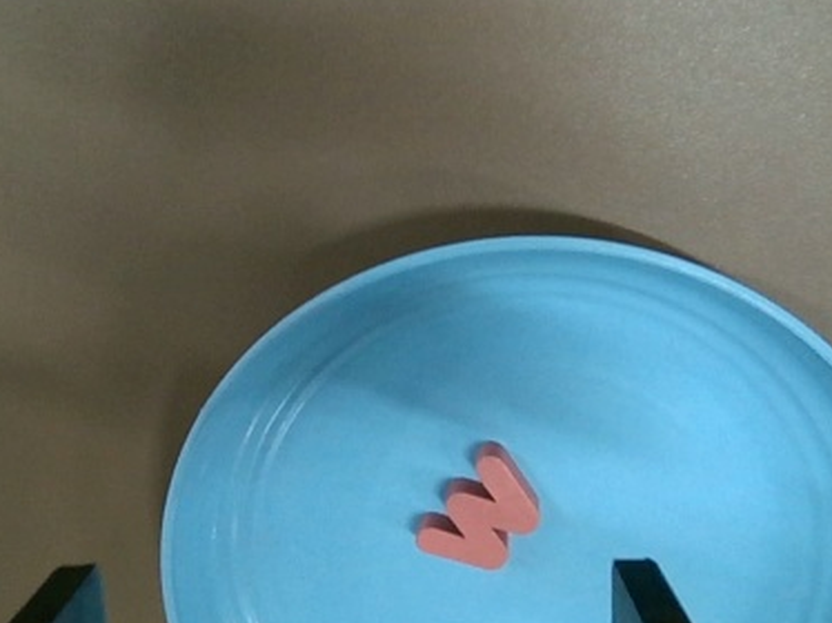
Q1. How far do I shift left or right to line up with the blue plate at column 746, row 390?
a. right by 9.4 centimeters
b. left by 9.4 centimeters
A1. a. right by 9.4 centimeters

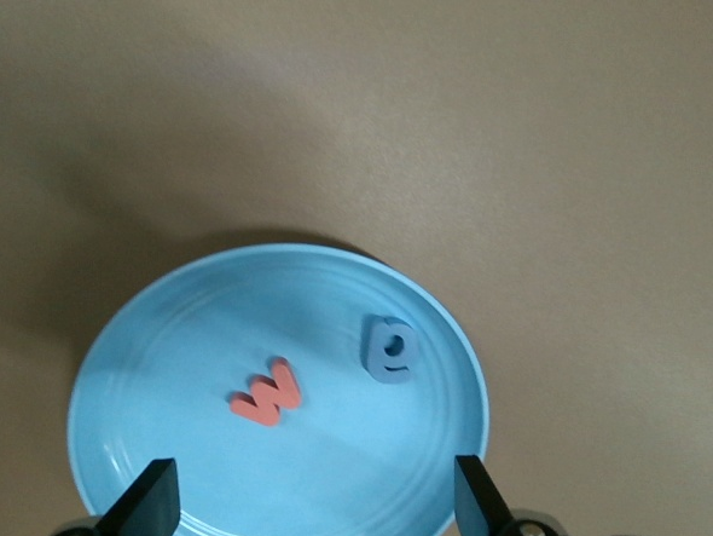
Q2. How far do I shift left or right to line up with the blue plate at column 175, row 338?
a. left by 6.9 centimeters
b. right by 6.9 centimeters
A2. a. left by 6.9 centimeters

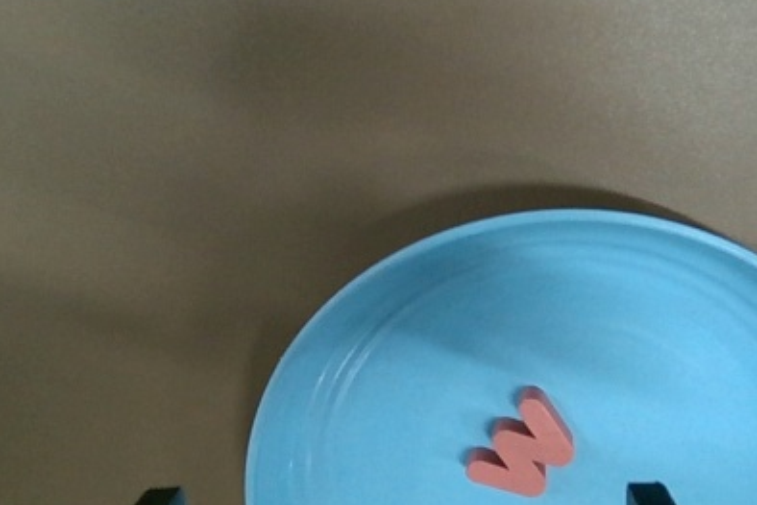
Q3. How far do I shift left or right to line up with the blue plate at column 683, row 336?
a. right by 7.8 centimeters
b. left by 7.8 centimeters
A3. a. right by 7.8 centimeters

